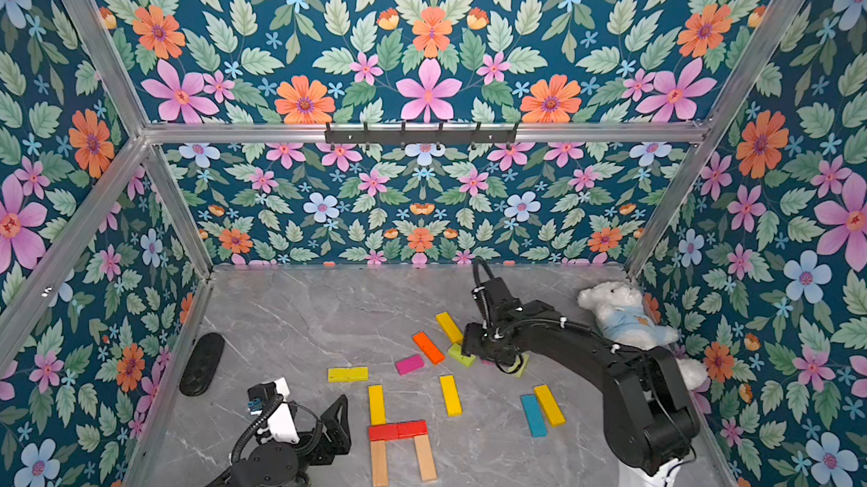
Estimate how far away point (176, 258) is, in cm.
114.0
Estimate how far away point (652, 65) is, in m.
0.859
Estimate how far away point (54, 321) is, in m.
0.747
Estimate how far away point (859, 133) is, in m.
0.661
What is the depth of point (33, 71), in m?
0.696
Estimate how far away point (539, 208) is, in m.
1.123
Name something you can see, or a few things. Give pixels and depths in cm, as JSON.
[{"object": "long orange block", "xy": [420, 338], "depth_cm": 107.4}, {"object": "teal blue block", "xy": [537, 425], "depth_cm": 94.0}, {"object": "black oval case", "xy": [204, 360], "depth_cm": 100.6}, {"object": "black hook rail", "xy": [441, 136], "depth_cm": 93.8}, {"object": "horizontal aluminium frame bar", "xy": [150, 133], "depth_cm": 95.1}, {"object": "yellow flat block", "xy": [360, 374], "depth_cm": 101.0}]
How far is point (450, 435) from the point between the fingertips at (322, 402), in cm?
33.1
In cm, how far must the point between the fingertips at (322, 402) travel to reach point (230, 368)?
41.1
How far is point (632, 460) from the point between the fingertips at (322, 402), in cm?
44.1
